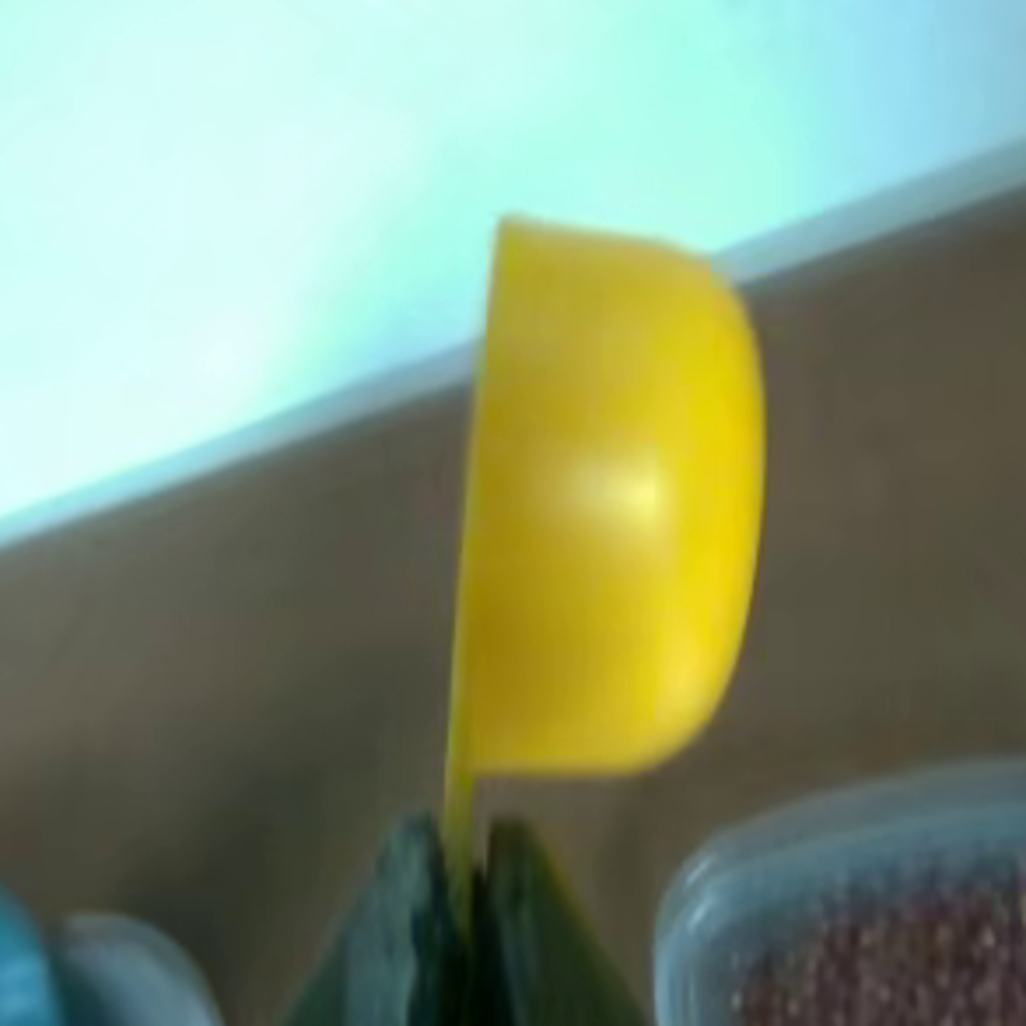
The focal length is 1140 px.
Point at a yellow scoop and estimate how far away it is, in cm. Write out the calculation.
Pixel: (614, 407)
Edges: (591, 771), (634, 241)
Apparent size = sqrt((634 - 591)^2 + (771 - 241)^2) = 532 px
Physical size ≈ 5.1 cm
Depth = focal length * physical size / apparent size = 1140 * 5.1 / 532 = 10.9 cm
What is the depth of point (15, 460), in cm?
65.1
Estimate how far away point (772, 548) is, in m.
0.468
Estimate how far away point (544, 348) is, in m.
0.102
